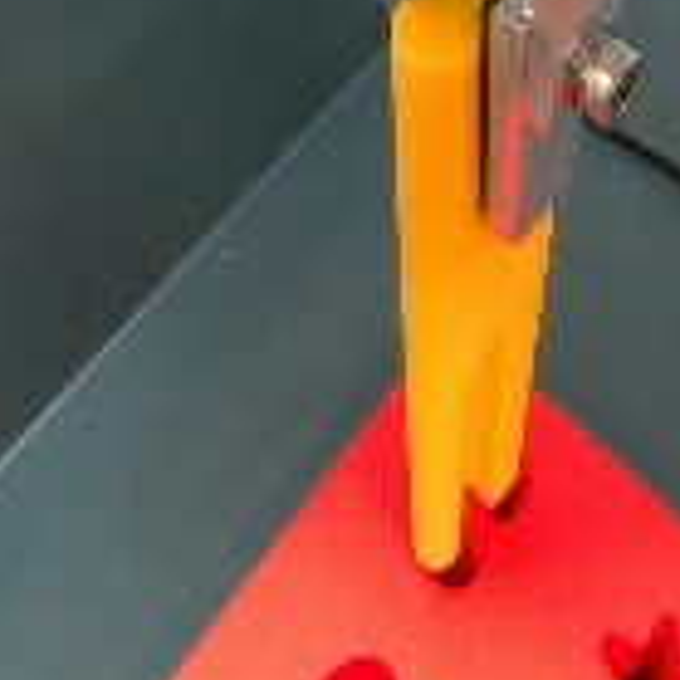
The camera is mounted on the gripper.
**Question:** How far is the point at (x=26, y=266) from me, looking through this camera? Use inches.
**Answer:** 12.9 in

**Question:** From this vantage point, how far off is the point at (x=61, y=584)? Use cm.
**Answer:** 31.3 cm

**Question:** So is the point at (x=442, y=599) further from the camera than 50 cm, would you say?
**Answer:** no

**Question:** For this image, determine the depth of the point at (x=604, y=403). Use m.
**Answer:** 0.319 m

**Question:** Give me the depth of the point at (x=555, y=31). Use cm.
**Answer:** 10.6 cm

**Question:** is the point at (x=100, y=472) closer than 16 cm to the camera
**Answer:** no

